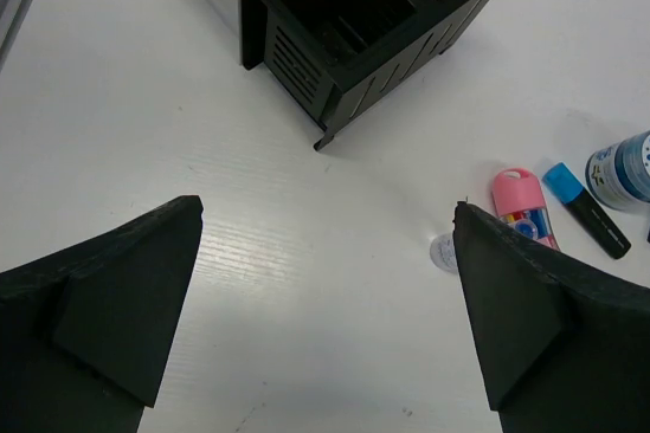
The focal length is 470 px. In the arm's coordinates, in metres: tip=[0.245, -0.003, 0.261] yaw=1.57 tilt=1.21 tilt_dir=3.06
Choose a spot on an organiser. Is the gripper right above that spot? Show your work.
Organiser: pixel (367, 1)
Going straight down, the gripper lands at: (273, 273)
Gap right in the image ≈ 0.057 m
Gap up in the image ≈ 0.205 m
Image right, in the arm's axes = (cos(yaw), sin(yaw)) = (cos(1.57), sin(1.57)) = (0.001, 1.000)
Image up, in the arm's axes = (-sin(yaw), cos(yaw)) = (-1.000, 0.001)
Move = gap right · image right + gap up · image up = 0.057 · (0.001, 1.000) + 0.205 · (-1.000, 0.001) = (-0.205, 0.057) m
Target = tip + move = (0.245, -0.003) + (-0.205, 0.057) = (0.040, 0.054) m
Length of the move = √((-0.205)² + 0.057²) = 0.213 m
Lined up (within 0.02 m)? 0.213 ≥ 0.02, so no
